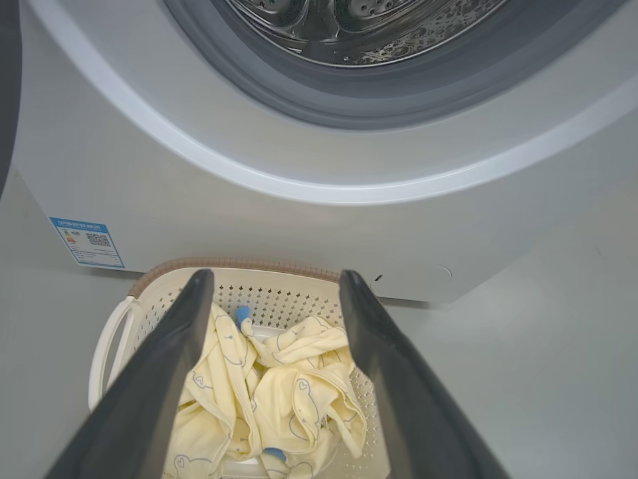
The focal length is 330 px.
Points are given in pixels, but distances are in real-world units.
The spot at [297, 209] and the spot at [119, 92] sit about 189 mm from each other.
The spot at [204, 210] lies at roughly 330 mm from the camera.
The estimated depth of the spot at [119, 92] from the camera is 227 mm.
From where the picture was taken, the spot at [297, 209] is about 339 mm away.
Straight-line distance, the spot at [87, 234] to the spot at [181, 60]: 255 mm.
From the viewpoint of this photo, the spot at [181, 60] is 220 mm away.
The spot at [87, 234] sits 355 mm from the camera.
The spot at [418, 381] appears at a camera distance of 71 mm.
